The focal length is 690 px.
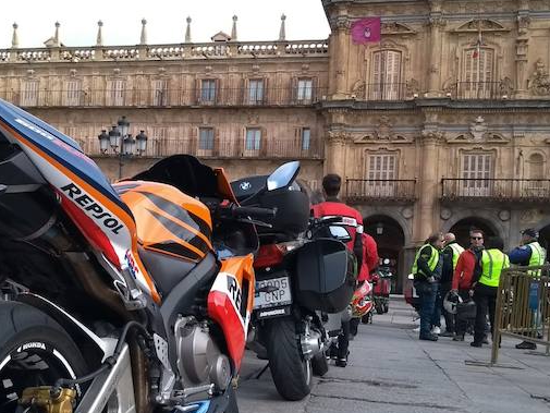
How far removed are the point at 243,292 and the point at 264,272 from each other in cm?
166

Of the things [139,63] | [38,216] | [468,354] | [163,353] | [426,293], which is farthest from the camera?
[139,63]

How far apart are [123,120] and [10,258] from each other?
718 inches

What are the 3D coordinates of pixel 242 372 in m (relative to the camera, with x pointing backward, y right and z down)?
(-5.78, -0.28, 1.41)

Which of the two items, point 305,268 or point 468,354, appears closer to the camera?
point 305,268

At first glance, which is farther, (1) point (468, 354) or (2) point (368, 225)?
(2) point (368, 225)

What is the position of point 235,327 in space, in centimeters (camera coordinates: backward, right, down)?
(-250, -14, 44)

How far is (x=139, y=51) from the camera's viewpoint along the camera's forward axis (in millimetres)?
43395

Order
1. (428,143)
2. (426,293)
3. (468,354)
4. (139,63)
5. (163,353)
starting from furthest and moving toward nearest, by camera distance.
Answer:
1. (139,63)
2. (428,143)
3. (426,293)
4. (468,354)
5. (163,353)

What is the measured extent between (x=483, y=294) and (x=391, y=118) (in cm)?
2757

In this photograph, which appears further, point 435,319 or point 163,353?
point 435,319

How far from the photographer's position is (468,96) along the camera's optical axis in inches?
1450

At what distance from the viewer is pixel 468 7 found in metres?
37.1

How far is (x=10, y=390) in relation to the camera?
5.09ft

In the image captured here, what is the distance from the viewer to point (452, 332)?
485 inches

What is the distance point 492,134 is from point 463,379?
31.7 m

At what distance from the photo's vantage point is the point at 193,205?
99.9 inches

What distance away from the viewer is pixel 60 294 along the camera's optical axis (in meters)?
1.88

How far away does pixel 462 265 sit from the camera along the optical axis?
36.3 ft

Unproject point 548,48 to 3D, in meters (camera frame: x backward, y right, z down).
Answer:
(-36.43, 13.70, -7.88)

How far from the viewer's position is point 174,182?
9.97ft

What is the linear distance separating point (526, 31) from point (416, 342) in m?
30.3

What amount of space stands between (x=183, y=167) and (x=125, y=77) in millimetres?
41584
